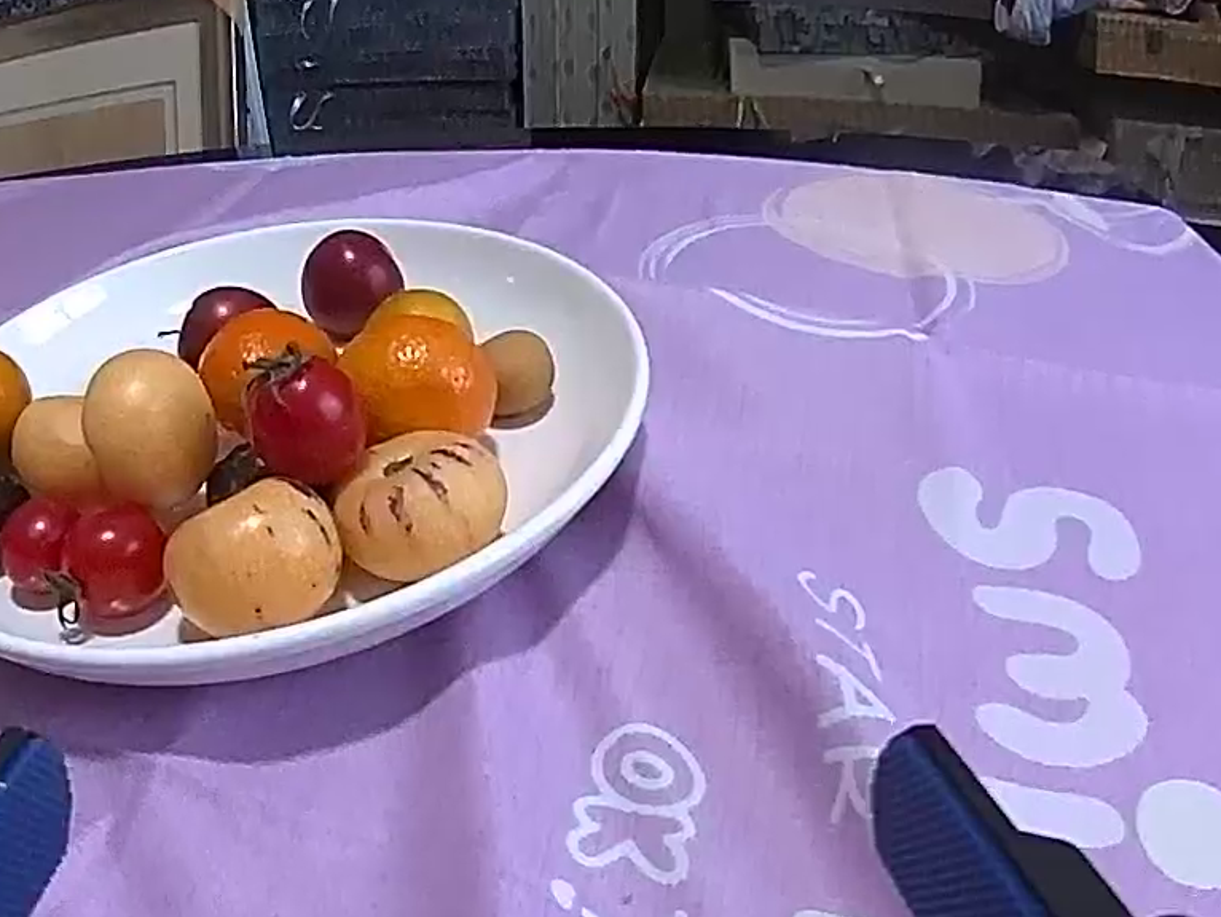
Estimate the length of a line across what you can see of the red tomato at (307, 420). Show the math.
Physical span ≈ 3.0 cm
Edge pixels: (246, 420), (364, 420)
Span in the image = 364 - 246 = 118 px
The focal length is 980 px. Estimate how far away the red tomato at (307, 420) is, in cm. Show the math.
Distance = focal length · physical span / span in the image = 980 · 3.0 / 118 = 24.9 cm
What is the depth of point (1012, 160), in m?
1.13
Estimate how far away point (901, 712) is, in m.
0.22
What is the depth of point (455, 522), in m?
0.23
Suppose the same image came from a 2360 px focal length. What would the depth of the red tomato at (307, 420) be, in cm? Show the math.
Distance = focal length · physical span / span in the image = 2360 · 3.0 / 118 = 60.0 cm
